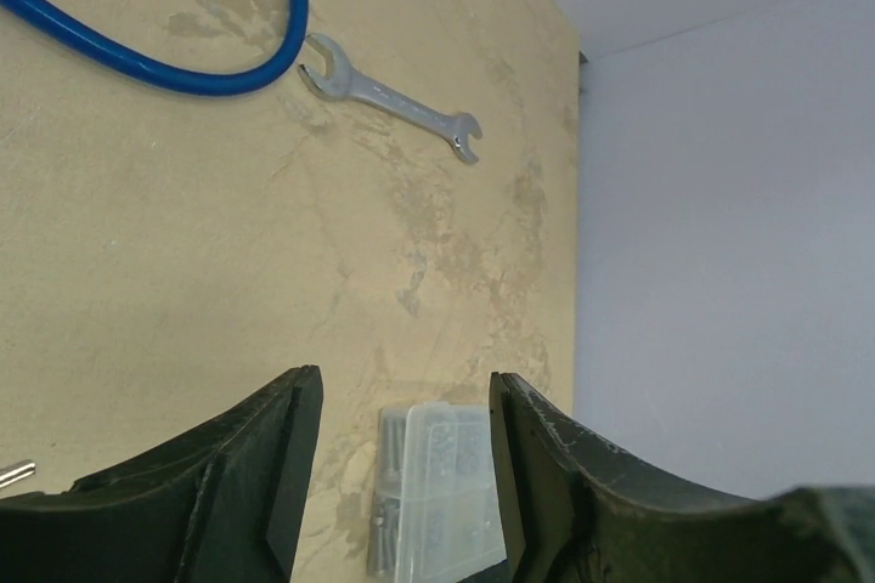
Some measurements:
(1) Give the horizontal offset in the image from the fingertips to the silver wrench @ (336, 85). (in cm) Digits only. Count right as positive.
Solution: -6.0
(2) Moving forward 19 centimetres along where it's aimed, does the hand stay short of the silver wrench @ (336, 85)?
Solution: Yes.
